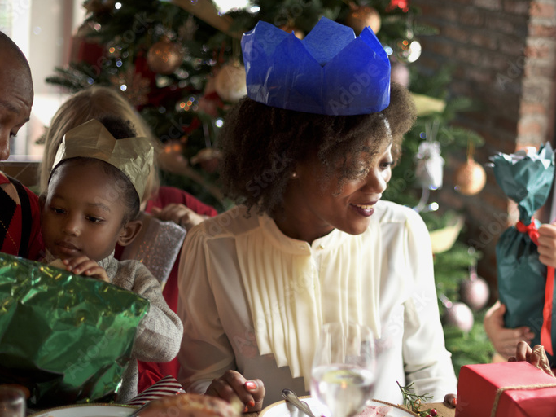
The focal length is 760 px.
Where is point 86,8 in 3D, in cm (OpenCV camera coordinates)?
(-83, -87, 339)

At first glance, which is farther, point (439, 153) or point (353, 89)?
point (439, 153)

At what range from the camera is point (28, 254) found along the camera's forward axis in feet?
5.72

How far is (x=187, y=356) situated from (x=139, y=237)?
46 cm

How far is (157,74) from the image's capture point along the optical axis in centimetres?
335

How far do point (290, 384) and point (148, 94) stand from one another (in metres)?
1.94

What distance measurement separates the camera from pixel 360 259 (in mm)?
1853

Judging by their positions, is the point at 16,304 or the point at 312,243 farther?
the point at 312,243

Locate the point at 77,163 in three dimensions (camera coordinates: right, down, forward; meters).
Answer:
(-0.44, -0.10, 1.69)

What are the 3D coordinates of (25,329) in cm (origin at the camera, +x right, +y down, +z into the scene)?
(-37, 18, 114)

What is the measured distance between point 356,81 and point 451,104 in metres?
1.71

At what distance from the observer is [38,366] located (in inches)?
46.2

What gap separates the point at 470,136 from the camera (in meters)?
3.27

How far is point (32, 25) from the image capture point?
721 centimetres

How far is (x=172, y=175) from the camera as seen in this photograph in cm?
336

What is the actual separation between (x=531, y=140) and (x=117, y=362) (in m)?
2.78

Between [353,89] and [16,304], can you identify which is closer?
[16,304]

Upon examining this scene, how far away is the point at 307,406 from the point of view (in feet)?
4.36

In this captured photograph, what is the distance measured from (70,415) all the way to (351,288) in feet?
2.55

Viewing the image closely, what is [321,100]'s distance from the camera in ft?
5.67

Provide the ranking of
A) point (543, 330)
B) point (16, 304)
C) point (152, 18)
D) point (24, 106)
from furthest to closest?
point (152, 18)
point (543, 330)
point (24, 106)
point (16, 304)

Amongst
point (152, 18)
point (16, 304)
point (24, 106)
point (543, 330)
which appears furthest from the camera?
point (152, 18)

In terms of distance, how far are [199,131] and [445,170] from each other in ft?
5.08
